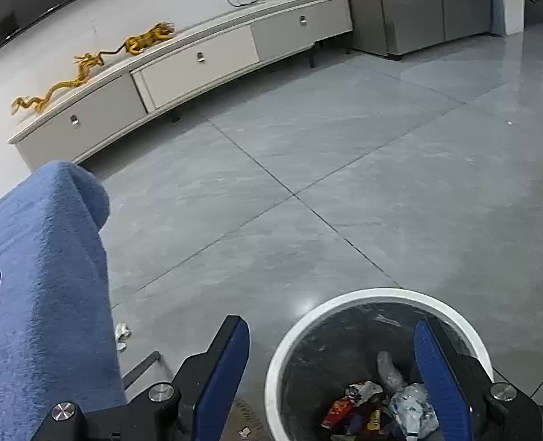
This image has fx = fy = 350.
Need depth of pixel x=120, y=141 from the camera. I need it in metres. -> 1.8
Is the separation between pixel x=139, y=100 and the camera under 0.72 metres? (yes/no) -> No.
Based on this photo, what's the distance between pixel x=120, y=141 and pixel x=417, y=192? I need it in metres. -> 1.6
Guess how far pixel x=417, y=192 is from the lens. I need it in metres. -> 0.9
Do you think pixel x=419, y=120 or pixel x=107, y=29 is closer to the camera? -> pixel x=419, y=120
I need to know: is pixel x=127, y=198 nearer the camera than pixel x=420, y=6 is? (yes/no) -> Yes.
